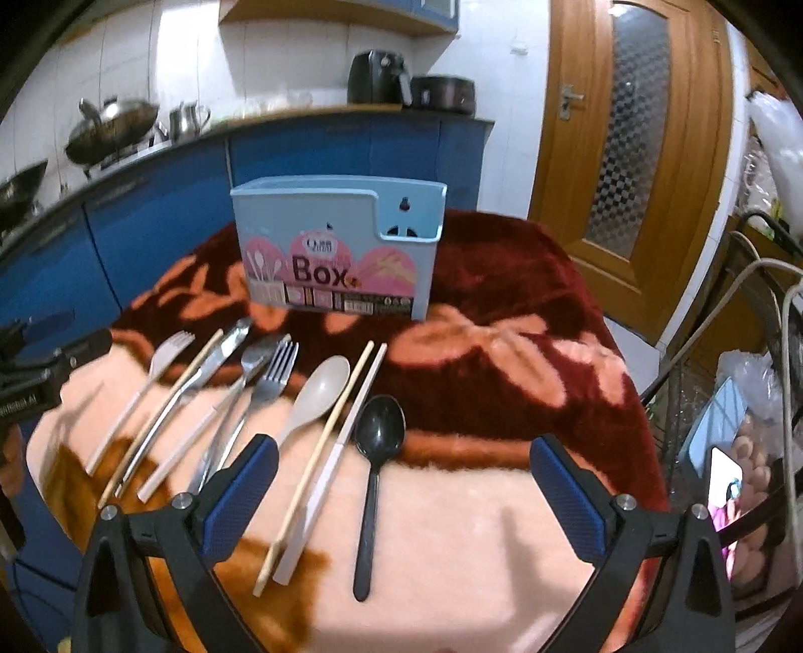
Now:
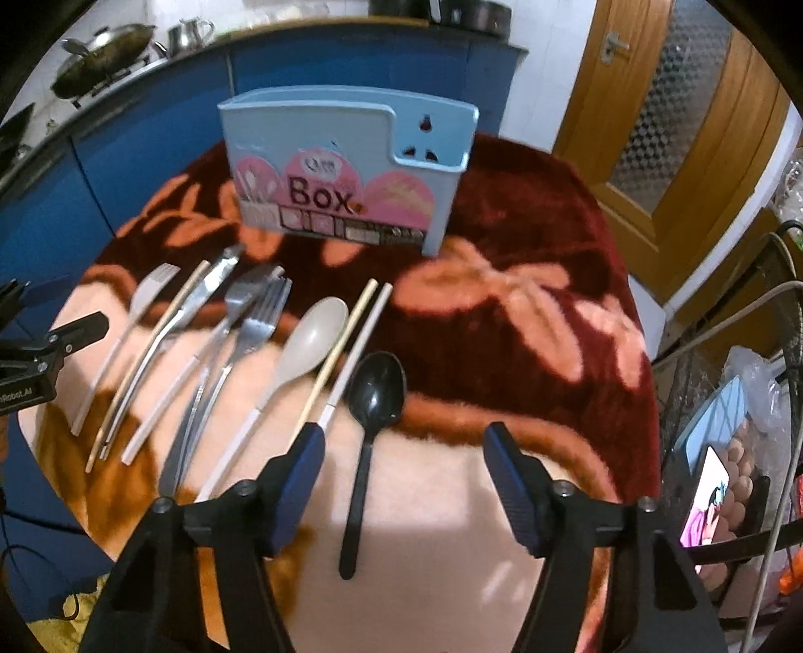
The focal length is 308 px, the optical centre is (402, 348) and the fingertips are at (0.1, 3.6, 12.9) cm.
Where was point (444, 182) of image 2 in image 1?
[424, 252]
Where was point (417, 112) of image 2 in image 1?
[397, 194]
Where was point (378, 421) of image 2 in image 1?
[383, 453]
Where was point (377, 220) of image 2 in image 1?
[370, 292]
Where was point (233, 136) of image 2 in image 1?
[243, 220]
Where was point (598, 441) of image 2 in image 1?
[591, 454]
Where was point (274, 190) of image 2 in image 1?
[279, 268]
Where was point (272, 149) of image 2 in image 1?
[277, 232]
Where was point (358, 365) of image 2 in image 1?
[362, 409]
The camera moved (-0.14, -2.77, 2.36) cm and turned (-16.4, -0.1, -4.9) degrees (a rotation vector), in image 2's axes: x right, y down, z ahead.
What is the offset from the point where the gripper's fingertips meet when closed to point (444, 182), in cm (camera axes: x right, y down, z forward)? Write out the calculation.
In image 1: (424, 252)
Lens distortion: too large to triangulate
Depth ~ 18.0 cm
Right of the camera ~ 2.7 cm
Down from the camera ~ -10.9 cm
Offset = (right, down, depth) - fingertips = (2.7, -10.9, 18.0) - (0.1, 3.6, 12.9) = (2.6, -14.5, 5.1) cm
Is that point where the fingertips would close? no
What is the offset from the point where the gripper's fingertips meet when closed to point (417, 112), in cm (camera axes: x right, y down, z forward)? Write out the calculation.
In image 1: (397, 194)
Lens distortion: too large to triangulate
Depth ~ 18.4 cm
Right of the camera ~ 1.2 cm
Down from the camera ~ -18.0 cm
Offset = (right, down, depth) - fingertips = (1.2, -18.0, 18.4) - (0.1, 3.6, 12.9) = (1.1, -21.6, 5.5) cm
Is that point where the fingertips would close? no
